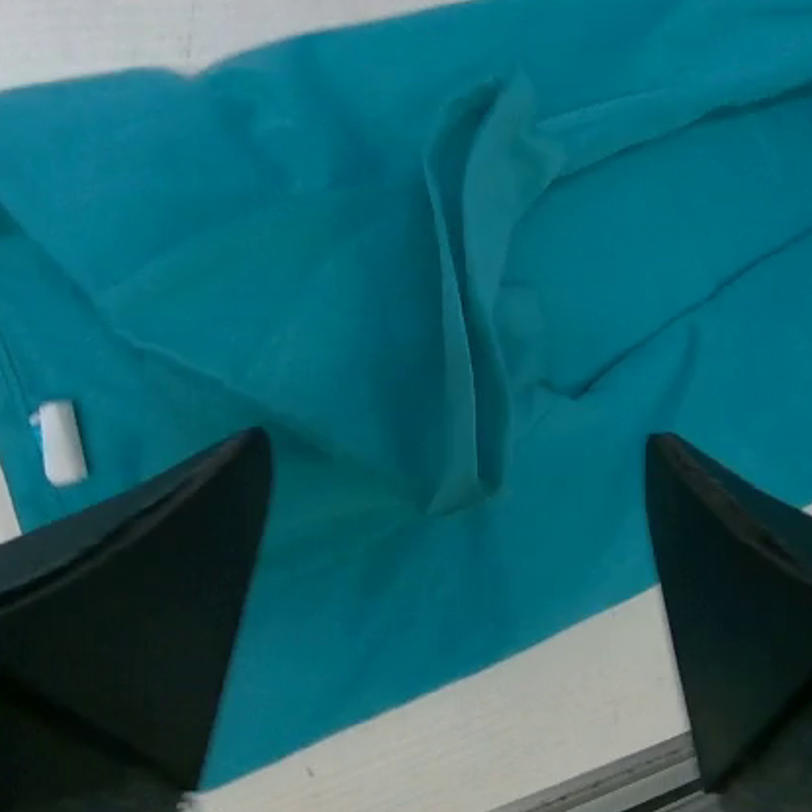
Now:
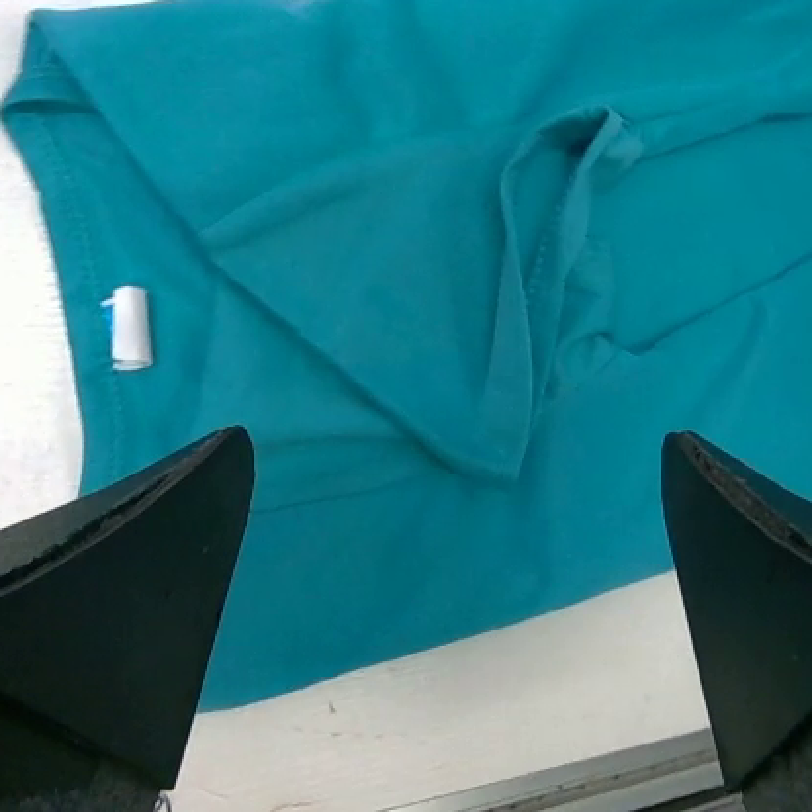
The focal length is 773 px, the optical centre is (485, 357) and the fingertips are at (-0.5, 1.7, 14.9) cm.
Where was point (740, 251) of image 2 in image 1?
[671, 276]
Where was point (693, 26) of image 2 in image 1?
[605, 45]
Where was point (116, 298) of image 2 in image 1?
[42, 415]
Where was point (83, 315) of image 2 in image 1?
[12, 436]
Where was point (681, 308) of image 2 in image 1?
[616, 344]
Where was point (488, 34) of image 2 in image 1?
[393, 85]
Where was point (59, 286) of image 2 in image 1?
out of view
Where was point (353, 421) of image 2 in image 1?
[303, 484]
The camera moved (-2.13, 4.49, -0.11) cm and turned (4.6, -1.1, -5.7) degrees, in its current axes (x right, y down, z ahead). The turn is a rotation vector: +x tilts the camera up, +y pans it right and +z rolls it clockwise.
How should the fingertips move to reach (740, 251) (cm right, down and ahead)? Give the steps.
Match in image 1: (671, 276)
Lens distortion: small
Corrected for the turn = (671, 276) rotated by (-4.6, 1.1, 5.7) degrees = (690, 358)
Parallax in y = 358 − 251 = 107 px
Pixels from centre = 358 − 357 = 1 px
Depth = (focal length × move down − pixels from centre × move ahead) ÷ parallax = (773 × 4.49 − 1 × (-0.11)) ÷ 107 = (3470.77 − (-0.11)) ÷ 107 = 3470.88 ÷ 107 = 32.4 cm
Right of the camera = (x − centre x) × depth ÷ focal length = (740 − 485) × 32.4 ÷ 773 = 10.7 cm
Down from the camera = (y − centre y) × depth ÷ focal length = (251 − 357) × 32.4 ÷ 773 = -4.4 cm
Offset = (right, down, depth) − fingertips = (10.7, -4.4, 32.4) − (-0.5, 1.7, 14.9) = (11.2, -6.1, 17.5) cm
Between the fingers? no
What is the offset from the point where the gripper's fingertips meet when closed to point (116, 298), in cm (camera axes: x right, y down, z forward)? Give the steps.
Match in image 1: (42, 415)
Lens distortion: small
Corrected for the turn = (42, 415) rotated by (-4.6, 1.1, 5.7) degrees = (52, 433)
Parallax in y = 433 − 298 = 135 px
Pixels from centre = 433 − 357 = 76 px
Depth = (focal length × move down − pixels from centre × move ahead) ÷ parallax = (773 × 4.49 − 76 × (-0.11)) ÷ 135 = (3470.77 − (-8.36)) ÷ 135 = 3479.13 ÷ 135 = 25.8 cm
Right of the camera = (x − centre x) × depth ÷ focal length = (116 − 485) × 25.8 ÷ 773 = -12.3 cm
Down from the camera = (y − centre y) × depth ÷ focal length = (298 − 357) × 25.8 ÷ 773 = -2.0 cm
Offset = (right, down, depth) − fingertips = (-12.3, -2.0, 25.8) − (-0.5, 1.7, 14.9) = (-11.8, -3.7, 10.9) cm
Between the fingers? no
